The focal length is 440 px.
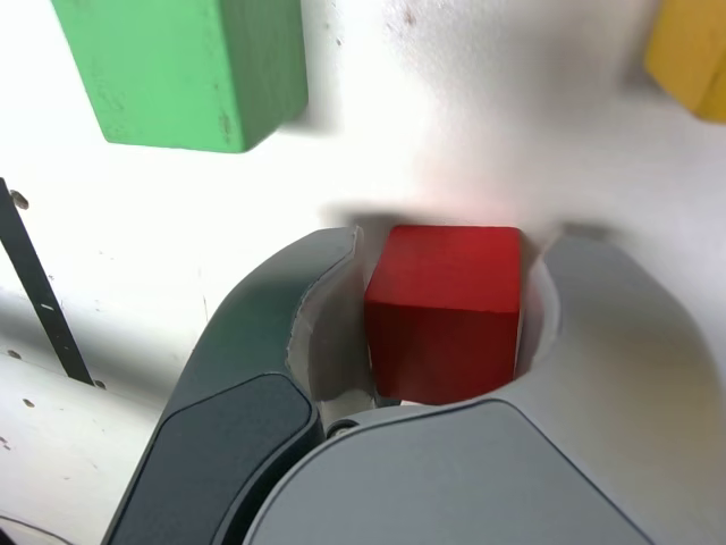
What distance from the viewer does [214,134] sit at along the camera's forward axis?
0.099m

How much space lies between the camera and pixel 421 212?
0.142 meters

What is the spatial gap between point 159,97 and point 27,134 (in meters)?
0.111

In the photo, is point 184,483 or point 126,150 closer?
point 184,483

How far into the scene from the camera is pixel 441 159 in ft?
0.424

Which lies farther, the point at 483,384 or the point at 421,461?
the point at 483,384

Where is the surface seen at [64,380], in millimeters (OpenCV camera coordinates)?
(-197, 72, 292)

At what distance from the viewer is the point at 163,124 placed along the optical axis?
0.101 metres

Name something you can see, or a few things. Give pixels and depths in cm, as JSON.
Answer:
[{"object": "red cube", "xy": [445, 307], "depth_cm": 11.0}]

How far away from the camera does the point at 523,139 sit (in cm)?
12.0

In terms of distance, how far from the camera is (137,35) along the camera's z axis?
90 millimetres

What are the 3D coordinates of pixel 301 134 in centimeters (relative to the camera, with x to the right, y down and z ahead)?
(-1.8, -4.3, 13.7)

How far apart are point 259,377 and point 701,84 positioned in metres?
0.088

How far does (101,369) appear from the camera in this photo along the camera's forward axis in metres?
0.267

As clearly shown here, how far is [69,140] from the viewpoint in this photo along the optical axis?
0.165 m

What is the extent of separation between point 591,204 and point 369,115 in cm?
6.8

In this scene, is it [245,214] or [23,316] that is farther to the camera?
[23,316]
